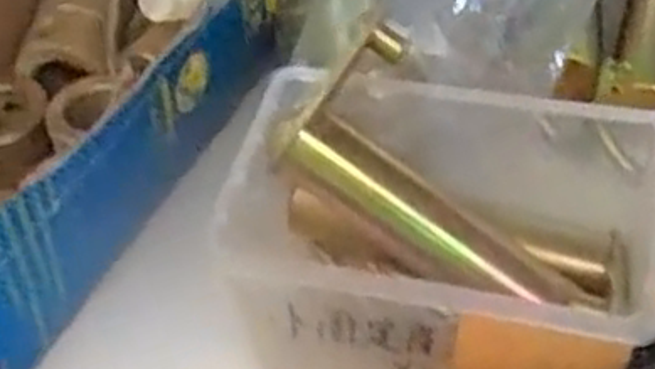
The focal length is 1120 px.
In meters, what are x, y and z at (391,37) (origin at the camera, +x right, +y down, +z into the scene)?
(0.020, -0.045, 0.339)

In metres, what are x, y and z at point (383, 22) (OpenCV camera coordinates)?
(0.017, -0.049, 0.337)

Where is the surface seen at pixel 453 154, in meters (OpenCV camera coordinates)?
(0.044, -0.011, 0.387)

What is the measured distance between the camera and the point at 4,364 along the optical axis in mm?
354

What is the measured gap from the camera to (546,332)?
11.74 inches

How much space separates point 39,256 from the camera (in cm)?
35.4

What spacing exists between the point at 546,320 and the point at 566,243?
0.069 m

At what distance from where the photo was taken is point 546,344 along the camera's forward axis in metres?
0.301

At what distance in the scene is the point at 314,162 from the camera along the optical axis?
13.55 inches

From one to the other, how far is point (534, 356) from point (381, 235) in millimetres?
64

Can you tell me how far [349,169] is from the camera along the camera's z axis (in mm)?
339

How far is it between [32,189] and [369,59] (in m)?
0.111

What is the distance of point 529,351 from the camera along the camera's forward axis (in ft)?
1.004

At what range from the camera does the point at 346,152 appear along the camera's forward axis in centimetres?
33.8

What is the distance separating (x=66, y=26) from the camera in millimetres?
444
